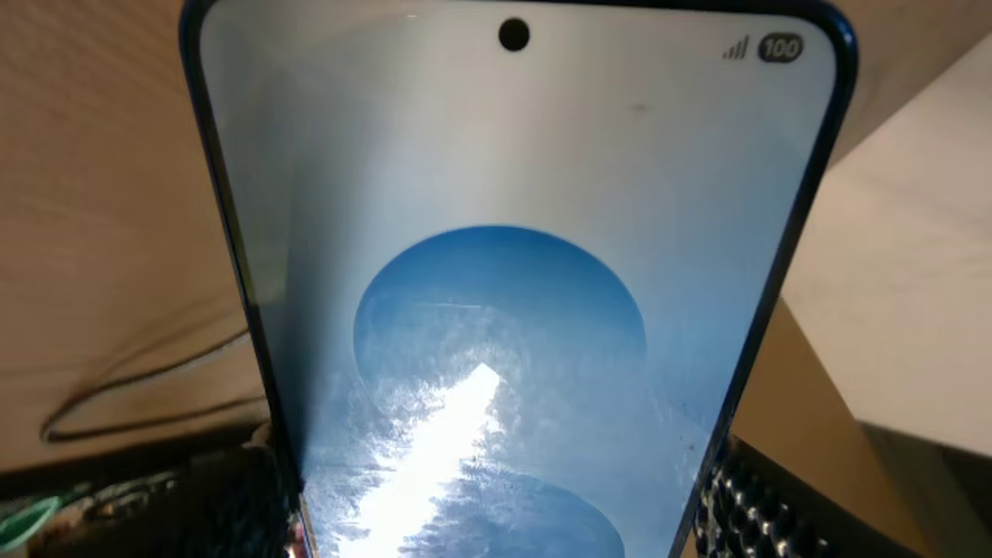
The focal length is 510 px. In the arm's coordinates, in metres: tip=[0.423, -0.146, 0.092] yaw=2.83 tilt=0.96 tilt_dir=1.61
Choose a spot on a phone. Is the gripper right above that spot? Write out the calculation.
Phone: pixel (518, 172)
Spot straight below the gripper: (494, 457)
Error right in the image: about 0.019 m
Error up in the image: about 0.043 m
Image right, in the arm's axes = (cos(yaw), sin(yaw)) = (cos(2.83), sin(2.83)) = (-0.952, 0.307)
Image up, in the arm's axes = (-sin(yaw), cos(yaw)) = (-0.307, -0.952)
Move = error right * image right + error up * image up = 0.019 * (-0.952, 0.307) + 0.043 * (-0.307, -0.952) = (-0.031, -0.035) m
New position = tip + move = (0.423, -0.146) + (-0.031, -0.035) = (0.392, -0.181) m
Length of the move = sqrt((-0.031)^2 + (-0.035)^2) = 0.047 m
Lined up (within 0.02 m)? 0.047 >= 0.02, so no
